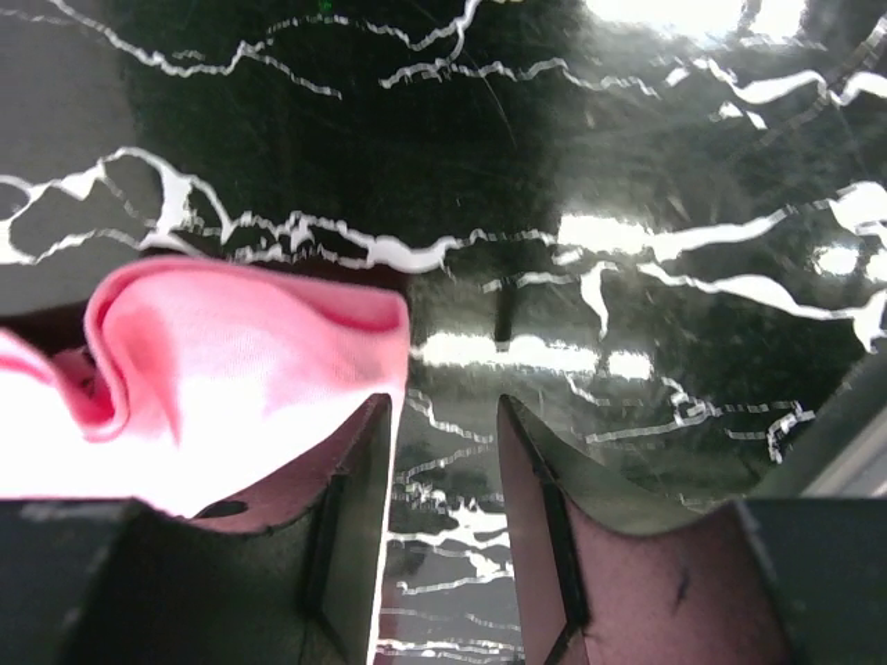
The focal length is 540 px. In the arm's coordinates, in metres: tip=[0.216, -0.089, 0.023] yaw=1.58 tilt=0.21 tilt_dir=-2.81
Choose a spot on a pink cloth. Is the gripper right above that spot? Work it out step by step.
Pink cloth: at (229, 367)
Spot straight below the gripper: (446, 373)
Error right in the picture ~ -0.057 m
Error up in the picture ~ 0.012 m
Picture right, in the arm's axes = (cos(yaw), sin(yaw)) = (cos(1.58), sin(1.58)) = (-0.009, 1.000)
Picture up, in the arm's axes = (-sin(yaw), cos(yaw)) = (-1.000, -0.009)
Move = error right * picture right + error up * picture up = -0.057 * (-0.009, 1.000) + 0.012 * (-1.000, -0.009) = (-0.011, -0.057) m
Target = tip + move = (0.216, -0.089) + (-0.011, -0.057) = (0.205, -0.146) m
Distance to move = sqrt((-0.011)**2 + (-0.057)**2) = 0.058 m
Lined up (within 0.02 m)? 0.058 >= 0.02, so no
